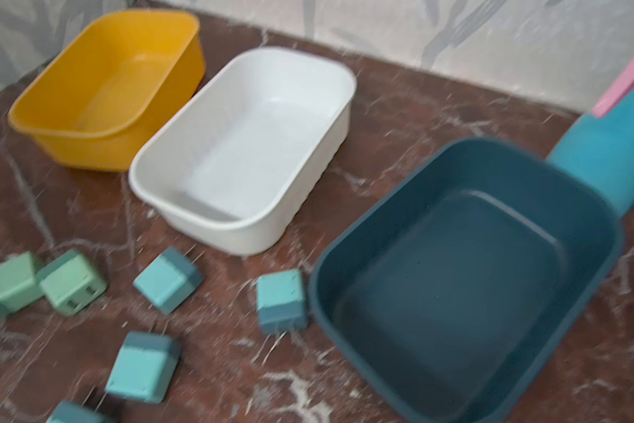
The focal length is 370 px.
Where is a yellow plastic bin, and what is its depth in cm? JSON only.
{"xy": [126, 74], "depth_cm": 55.3}
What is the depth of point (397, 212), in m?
0.342
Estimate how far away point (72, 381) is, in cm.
31.9
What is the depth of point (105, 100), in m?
0.521
